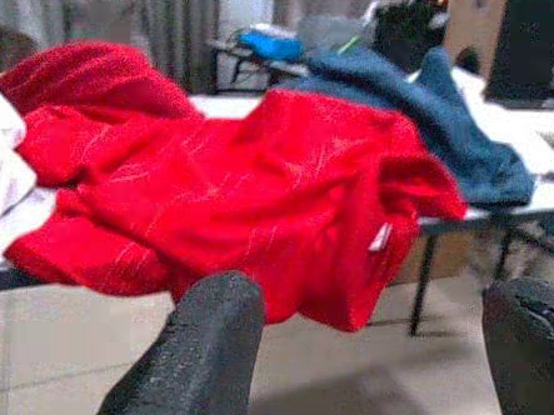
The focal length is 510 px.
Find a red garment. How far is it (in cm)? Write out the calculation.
Location: (282, 194)
Edges: (18, 149), (417, 234)
Span in the image = sqrt((417 - 18)^2 + (234 - 149)^2) = 408 px
Actual span: about 37.6 cm
Distance from the camera = focal length * actual span / span in the image = 510 * 37.6 / 408 = 47.0 cm
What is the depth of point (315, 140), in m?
0.524
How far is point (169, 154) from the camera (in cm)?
49.6
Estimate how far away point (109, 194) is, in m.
0.407
